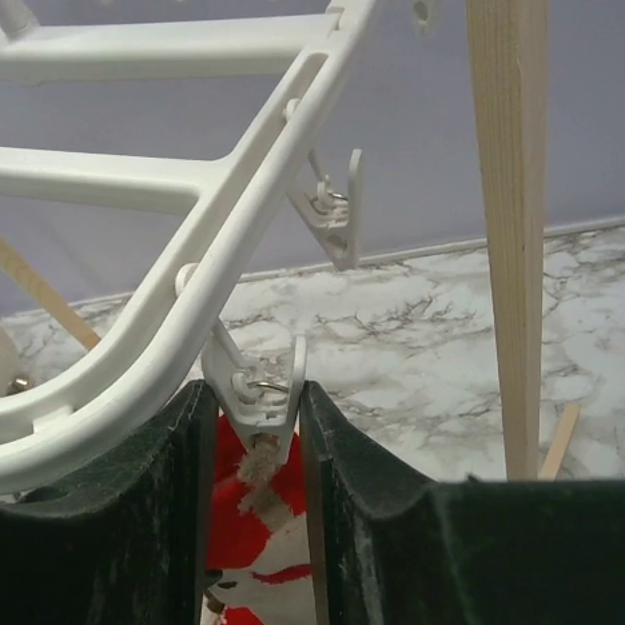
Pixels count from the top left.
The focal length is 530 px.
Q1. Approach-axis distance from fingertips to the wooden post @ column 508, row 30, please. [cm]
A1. 4.3 centimetres from the fingertips.

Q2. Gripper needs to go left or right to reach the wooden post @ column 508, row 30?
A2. The wooden post @ column 508, row 30? right.

